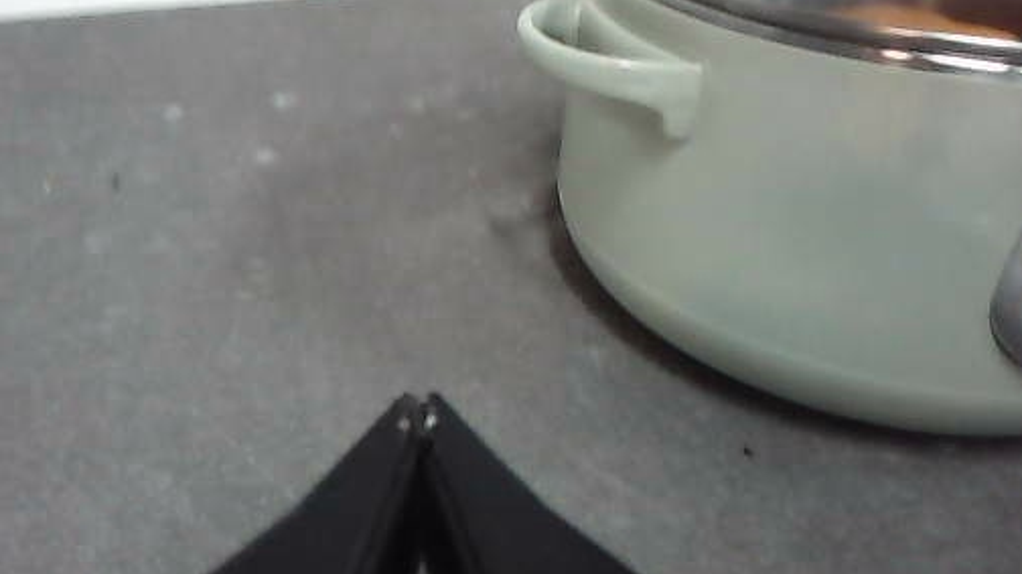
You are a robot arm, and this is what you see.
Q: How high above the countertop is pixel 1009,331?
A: about 64 millimeters
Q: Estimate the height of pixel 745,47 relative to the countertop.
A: about 132 millimeters
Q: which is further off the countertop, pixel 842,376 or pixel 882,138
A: pixel 882,138
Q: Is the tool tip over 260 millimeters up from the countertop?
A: no
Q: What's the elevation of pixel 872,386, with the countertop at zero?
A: about 36 millimeters
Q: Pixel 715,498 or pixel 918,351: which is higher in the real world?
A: pixel 918,351
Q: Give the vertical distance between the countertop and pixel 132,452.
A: about 0 millimeters
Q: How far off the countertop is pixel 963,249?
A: about 88 millimeters
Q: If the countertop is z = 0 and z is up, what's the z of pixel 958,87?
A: about 134 millimeters
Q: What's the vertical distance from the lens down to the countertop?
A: about 231 millimeters
